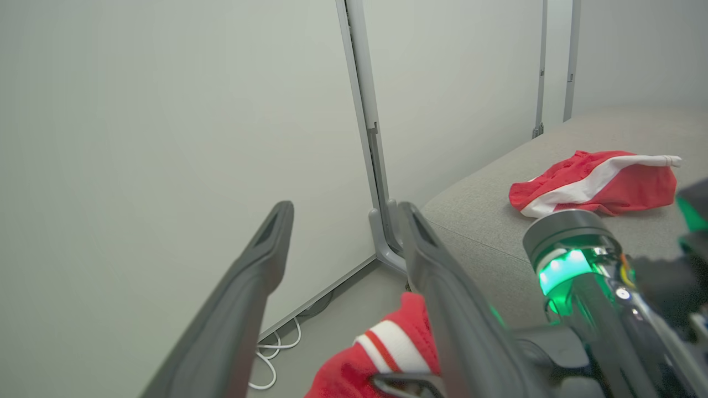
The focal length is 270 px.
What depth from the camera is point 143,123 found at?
0.471 meters

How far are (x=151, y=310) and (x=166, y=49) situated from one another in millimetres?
512

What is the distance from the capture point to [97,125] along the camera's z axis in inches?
17.03

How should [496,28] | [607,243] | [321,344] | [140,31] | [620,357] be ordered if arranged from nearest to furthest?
1. [620,357]
2. [607,243]
3. [140,31]
4. [321,344]
5. [496,28]

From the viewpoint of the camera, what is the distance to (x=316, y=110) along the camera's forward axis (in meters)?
0.665

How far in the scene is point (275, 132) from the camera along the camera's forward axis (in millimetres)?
618

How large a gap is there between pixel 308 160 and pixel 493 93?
0.866 meters

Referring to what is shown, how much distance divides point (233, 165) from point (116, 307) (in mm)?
355

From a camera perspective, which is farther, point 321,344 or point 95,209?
point 321,344

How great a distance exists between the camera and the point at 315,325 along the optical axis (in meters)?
0.787

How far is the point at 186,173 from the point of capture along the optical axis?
52.9 cm

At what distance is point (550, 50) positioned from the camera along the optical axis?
47.95 inches

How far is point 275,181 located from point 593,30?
1.393 m

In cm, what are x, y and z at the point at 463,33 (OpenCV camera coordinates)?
(37.4, -53.7, 91.5)

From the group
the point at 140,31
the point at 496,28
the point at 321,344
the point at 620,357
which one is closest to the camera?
the point at 620,357

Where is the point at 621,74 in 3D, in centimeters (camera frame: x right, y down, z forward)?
(106.9, -46.6, 103.3)

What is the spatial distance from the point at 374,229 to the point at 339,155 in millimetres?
282

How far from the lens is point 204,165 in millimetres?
546

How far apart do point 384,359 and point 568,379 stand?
0.063 metres

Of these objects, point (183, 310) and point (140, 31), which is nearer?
point (140, 31)

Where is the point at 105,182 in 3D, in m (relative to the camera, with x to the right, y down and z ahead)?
(-0.434, -0.013, 0.456)

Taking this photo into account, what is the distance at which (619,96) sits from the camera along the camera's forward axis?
1.064 meters

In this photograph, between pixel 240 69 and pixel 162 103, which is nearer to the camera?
pixel 162 103
